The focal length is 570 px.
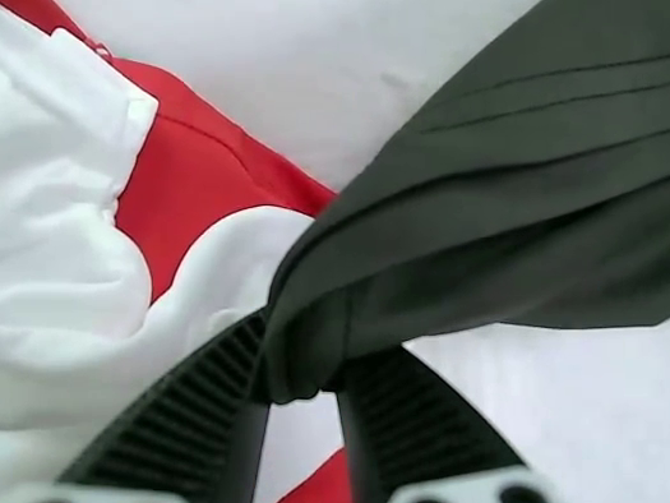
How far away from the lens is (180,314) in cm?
14.0

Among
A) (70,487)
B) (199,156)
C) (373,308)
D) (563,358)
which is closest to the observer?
(70,487)

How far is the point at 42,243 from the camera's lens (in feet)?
0.50

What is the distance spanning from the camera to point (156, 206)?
163mm

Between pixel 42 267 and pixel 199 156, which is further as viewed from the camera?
pixel 199 156

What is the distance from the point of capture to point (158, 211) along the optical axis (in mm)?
162

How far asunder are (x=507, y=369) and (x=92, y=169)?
0.496 feet

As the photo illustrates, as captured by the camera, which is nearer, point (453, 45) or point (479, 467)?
point (479, 467)

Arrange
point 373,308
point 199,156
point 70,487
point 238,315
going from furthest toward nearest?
1. point 199,156
2. point 238,315
3. point 373,308
4. point 70,487

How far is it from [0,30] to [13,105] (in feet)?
0.22

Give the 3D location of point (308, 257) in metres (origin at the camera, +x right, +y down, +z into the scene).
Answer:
(-0.006, 0.001, 0.120)

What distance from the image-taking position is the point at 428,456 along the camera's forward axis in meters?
0.09

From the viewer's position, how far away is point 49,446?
137 mm

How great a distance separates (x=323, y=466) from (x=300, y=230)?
0.08 meters

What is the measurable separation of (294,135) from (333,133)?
0.01 meters

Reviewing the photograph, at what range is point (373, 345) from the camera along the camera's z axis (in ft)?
0.39

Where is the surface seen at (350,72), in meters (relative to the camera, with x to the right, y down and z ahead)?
(0.005, -0.061, 0.194)

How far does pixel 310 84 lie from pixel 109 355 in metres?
0.11

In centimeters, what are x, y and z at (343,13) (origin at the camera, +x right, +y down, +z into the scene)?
(0.3, -7.9, 19.0)

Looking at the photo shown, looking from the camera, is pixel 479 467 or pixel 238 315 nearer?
pixel 479 467

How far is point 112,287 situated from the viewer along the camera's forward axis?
0.14m

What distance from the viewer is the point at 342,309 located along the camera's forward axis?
0.12 metres

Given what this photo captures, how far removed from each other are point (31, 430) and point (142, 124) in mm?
84
